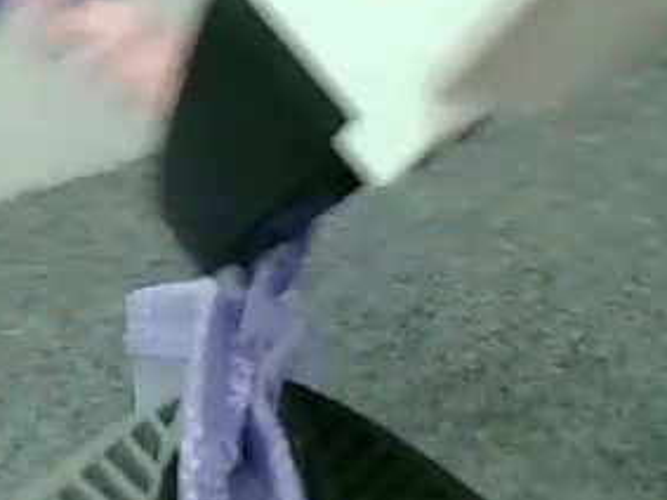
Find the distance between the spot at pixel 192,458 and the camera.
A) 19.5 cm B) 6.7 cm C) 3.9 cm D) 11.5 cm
D
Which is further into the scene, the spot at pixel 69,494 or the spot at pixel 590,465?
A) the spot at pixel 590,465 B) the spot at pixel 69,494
A
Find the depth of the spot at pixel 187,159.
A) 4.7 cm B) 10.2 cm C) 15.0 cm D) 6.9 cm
C
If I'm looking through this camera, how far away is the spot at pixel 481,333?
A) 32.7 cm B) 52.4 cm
B
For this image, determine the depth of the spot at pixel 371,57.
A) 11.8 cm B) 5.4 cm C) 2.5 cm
A
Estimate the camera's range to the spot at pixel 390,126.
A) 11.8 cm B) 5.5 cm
A
